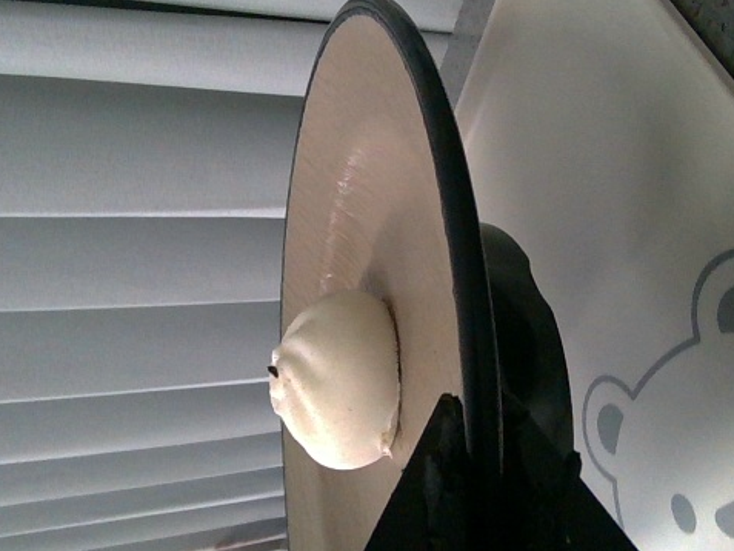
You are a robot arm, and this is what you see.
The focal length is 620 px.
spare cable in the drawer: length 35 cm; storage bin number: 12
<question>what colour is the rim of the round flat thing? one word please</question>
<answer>black</answer>
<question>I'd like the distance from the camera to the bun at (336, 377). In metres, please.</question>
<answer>0.175 m</answer>
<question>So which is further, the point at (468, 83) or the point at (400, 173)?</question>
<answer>the point at (468, 83)</answer>
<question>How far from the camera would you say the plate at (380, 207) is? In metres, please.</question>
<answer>0.187 m</answer>
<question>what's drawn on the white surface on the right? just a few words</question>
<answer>a grey cartoon animal face</answer>
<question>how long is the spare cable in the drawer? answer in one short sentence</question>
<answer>the spare cable is 35 cm long.</answer>
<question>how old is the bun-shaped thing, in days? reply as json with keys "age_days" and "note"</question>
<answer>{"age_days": null, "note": "can't tell its age from a photo"}</answer>
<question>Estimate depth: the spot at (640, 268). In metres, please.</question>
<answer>0.175 m</answer>
